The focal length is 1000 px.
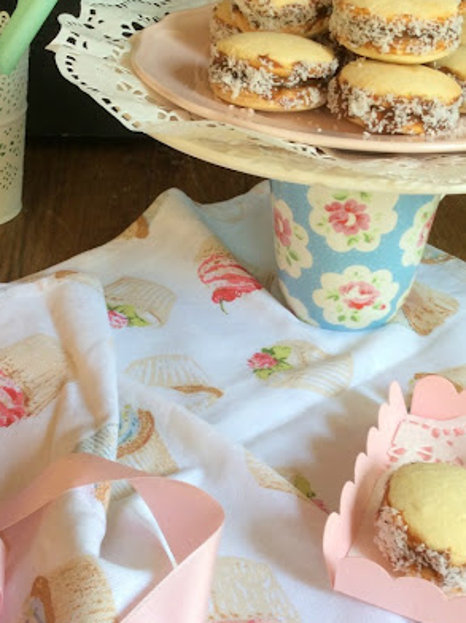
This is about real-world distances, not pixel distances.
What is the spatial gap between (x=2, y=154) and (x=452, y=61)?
0.37 metres

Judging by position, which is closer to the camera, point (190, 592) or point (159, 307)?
point (190, 592)

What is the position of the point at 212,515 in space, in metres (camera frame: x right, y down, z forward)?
(-0.01, 0.09, 0.44)

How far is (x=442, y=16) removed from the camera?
55 cm

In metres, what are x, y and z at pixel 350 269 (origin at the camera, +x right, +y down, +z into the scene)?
(0.08, -0.03, 0.64)

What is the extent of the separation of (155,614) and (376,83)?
0.31 meters

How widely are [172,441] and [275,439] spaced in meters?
0.06

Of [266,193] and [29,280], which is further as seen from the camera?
[266,193]

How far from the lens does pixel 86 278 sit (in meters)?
0.64

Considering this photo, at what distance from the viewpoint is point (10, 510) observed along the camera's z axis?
18.2 inches

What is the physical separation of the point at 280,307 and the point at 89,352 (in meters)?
0.16

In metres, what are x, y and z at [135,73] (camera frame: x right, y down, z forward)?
(-0.06, -0.15, 0.62)

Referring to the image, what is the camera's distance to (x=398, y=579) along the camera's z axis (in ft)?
1.37

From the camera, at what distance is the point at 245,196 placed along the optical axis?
825 millimetres

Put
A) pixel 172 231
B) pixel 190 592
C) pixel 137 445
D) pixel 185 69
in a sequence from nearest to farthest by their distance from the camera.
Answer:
pixel 190 592
pixel 137 445
pixel 185 69
pixel 172 231

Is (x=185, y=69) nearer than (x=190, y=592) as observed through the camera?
No

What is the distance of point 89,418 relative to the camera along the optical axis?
0.53 meters

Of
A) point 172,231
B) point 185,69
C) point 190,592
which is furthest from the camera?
point 172,231

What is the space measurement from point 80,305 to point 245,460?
16 cm

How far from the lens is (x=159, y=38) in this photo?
666 mm

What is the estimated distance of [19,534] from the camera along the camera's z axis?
46cm

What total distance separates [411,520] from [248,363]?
21cm

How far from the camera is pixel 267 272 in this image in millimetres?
733
